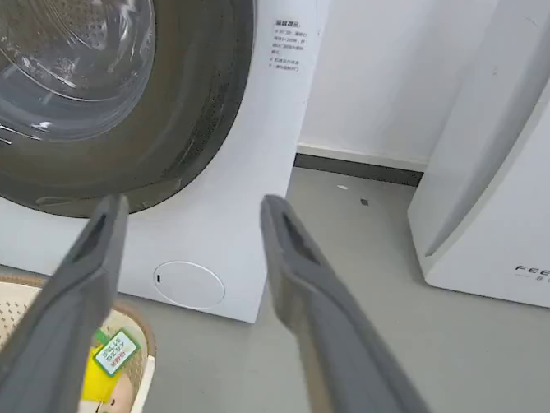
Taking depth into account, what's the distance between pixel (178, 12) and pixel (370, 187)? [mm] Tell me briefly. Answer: They're about 802mm apart.
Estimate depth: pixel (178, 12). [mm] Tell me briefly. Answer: I'd say 332mm.
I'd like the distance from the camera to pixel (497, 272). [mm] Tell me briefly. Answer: Maybe 781mm.
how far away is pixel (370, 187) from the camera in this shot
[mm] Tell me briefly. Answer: Approximately 1063mm.
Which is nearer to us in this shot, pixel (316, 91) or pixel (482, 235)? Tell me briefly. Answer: pixel (482, 235)
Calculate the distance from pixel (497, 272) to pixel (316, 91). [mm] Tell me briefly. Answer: Best guess: 494mm.
